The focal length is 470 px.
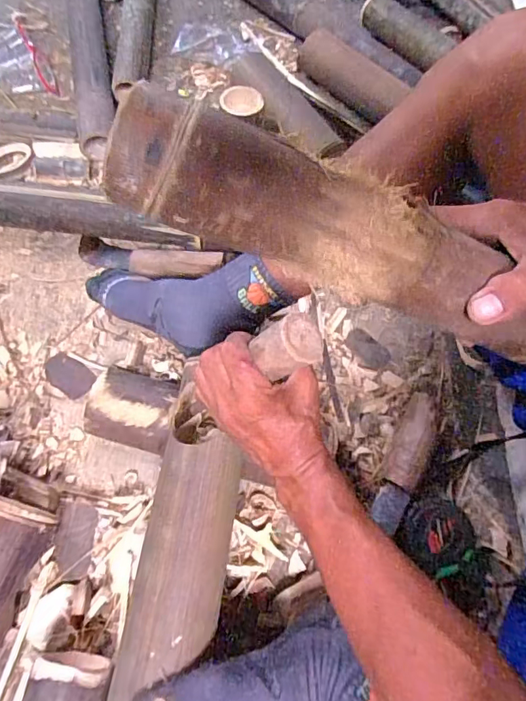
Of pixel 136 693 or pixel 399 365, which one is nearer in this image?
pixel 136 693

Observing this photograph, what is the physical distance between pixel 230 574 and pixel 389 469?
0.679 feet

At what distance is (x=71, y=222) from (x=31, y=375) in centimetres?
20.7

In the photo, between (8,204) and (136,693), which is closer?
(136,693)

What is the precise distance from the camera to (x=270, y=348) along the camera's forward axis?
1.225 ft

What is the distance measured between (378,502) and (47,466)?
1.242 feet

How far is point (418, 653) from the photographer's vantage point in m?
0.315

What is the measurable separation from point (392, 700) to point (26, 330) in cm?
53.6

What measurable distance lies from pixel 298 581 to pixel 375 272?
0.397 metres

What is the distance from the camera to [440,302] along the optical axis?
0.288 m

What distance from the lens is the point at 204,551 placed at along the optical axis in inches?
18.07

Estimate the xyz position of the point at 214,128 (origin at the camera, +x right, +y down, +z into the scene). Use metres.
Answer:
(-0.024, -0.111, 0.221)

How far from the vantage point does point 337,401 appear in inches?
24.43

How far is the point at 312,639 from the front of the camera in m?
0.467

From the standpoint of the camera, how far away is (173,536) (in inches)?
17.98

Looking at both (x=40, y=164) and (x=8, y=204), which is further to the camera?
(x=40, y=164)

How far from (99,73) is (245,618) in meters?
0.804

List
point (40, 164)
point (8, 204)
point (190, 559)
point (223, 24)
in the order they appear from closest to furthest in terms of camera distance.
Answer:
point (190, 559) → point (8, 204) → point (40, 164) → point (223, 24)

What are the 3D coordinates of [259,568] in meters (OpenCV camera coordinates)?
(-0.004, 0.225, 0.535)

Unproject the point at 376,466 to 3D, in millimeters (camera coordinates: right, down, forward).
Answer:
(138, 135, 595)

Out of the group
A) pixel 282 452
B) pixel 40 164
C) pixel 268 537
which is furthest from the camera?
pixel 40 164

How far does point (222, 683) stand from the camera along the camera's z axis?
0.423 meters

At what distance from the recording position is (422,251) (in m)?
0.266
